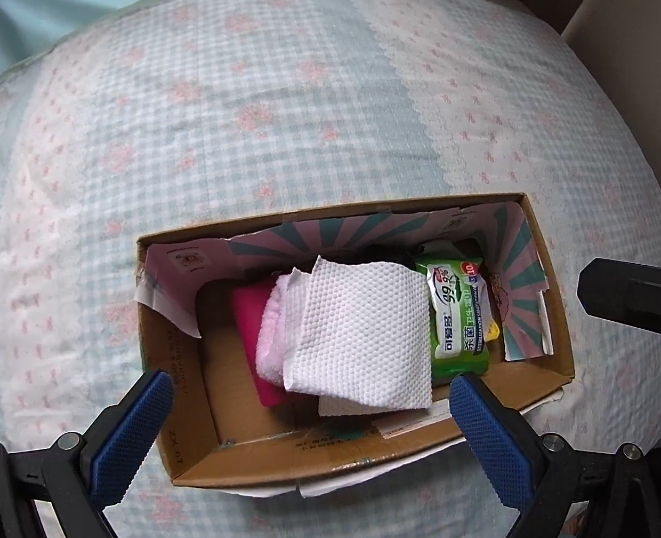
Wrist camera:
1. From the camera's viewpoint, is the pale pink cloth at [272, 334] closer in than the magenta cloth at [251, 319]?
yes
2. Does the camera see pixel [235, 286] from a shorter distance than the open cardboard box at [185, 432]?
no
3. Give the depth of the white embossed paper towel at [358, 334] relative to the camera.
21.1 cm
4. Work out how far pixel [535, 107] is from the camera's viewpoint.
40.6 cm
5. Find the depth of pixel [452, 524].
25.3 cm
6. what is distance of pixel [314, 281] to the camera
22.5 cm
